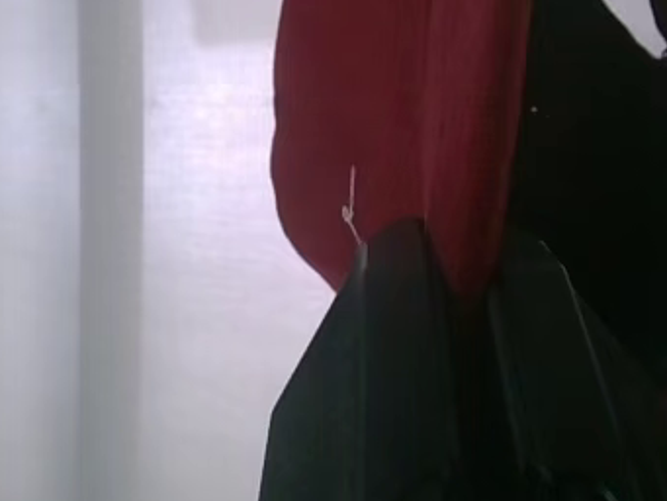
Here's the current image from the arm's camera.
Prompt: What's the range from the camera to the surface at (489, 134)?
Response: 8.1 cm

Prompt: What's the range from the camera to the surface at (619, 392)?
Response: 7.0 cm

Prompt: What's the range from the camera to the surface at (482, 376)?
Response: 7.3 cm

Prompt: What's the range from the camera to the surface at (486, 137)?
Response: 8.1 cm

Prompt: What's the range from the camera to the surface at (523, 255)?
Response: 7.8 cm

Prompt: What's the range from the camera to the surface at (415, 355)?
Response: 7.0 cm

